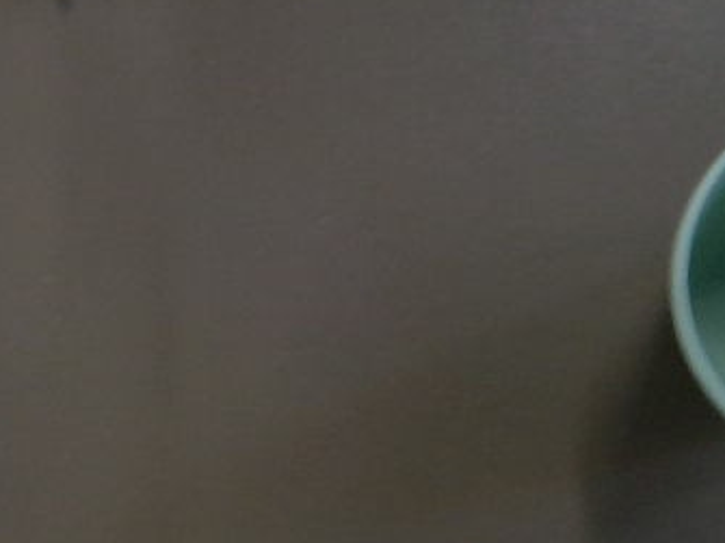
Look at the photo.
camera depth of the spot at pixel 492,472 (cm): 27.8
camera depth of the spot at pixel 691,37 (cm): 28.0
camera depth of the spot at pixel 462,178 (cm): 28.7
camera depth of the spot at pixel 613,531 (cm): 27.1
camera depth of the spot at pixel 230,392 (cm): 29.3
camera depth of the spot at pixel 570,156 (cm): 28.2
